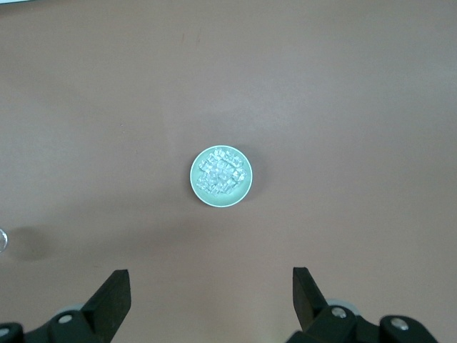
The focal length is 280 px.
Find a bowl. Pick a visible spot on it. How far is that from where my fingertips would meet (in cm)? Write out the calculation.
Where the fingertips would meet: at (211, 273), depth ≈ 16.4 cm
Bowl: at (194, 179), depth ≈ 61.0 cm
Forward = object depth - fingertip depth = 61.0 - 16.4 = 44.6 cm
Right of the fingertips ≈ -6.7 cm
Down from the fingertips ≈ -4.4 cm
Straight-line distance = sqrt(forward^2 + right^2 + down^2) = sqrt(44.6^2 + (-6.7)^2 + (-4.4)^2) = 45.3 cm
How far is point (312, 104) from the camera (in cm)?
64.1
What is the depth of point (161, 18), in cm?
61.0
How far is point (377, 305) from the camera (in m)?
0.698
